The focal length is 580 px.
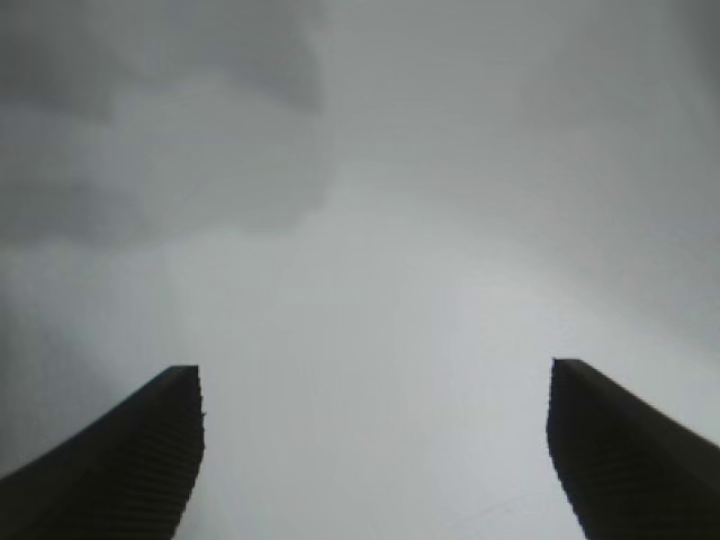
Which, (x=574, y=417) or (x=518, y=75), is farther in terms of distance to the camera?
(x=518, y=75)

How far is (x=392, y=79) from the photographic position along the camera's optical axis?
23.9cm

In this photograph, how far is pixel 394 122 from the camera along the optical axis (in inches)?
9.56

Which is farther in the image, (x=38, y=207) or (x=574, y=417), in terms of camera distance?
(x=38, y=207)

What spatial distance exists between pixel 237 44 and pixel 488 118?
108 millimetres

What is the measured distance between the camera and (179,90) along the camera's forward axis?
231 mm

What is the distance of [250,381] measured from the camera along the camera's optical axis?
26.9cm

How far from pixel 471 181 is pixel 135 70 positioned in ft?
0.476

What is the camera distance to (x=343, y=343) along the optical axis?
269 millimetres

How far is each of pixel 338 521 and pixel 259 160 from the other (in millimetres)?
184

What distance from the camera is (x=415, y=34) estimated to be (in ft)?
0.774

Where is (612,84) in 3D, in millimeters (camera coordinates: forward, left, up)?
(248, -107, 74)

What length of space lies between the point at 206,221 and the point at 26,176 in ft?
0.234

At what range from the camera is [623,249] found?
0.268 meters

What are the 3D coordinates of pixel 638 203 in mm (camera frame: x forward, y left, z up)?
(263, -125, 25)

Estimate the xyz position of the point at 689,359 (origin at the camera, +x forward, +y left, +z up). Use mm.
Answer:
(285, -160, -50)

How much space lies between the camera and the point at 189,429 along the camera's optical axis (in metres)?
0.114

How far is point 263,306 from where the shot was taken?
26.0 centimetres

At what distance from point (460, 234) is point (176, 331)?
13.5 cm

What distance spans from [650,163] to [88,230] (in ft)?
0.803

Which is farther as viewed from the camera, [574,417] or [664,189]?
[664,189]
